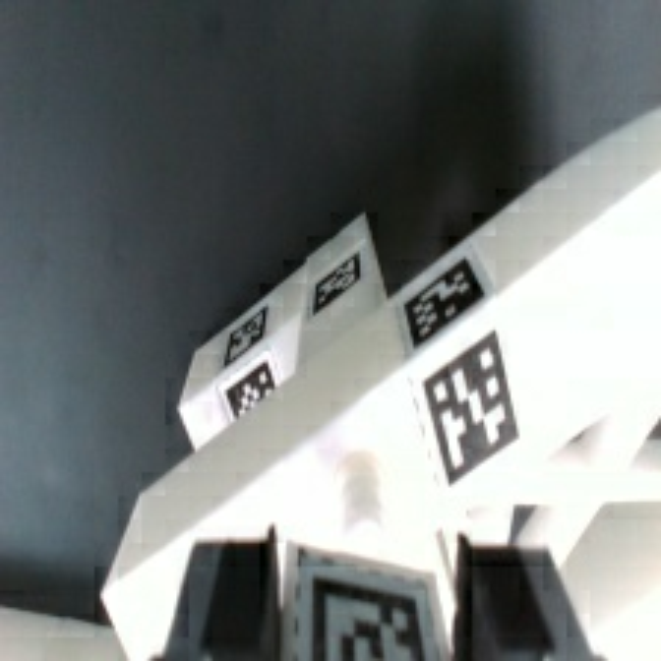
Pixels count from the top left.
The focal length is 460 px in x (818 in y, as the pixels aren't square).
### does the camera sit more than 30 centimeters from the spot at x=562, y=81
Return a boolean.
false

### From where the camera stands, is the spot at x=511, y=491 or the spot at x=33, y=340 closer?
spot at x=511, y=491

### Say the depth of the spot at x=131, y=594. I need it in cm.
13.6

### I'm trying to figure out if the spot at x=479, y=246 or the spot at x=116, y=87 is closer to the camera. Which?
spot at x=479, y=246

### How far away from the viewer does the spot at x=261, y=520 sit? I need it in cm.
13.0

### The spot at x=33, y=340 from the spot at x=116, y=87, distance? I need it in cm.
8.4

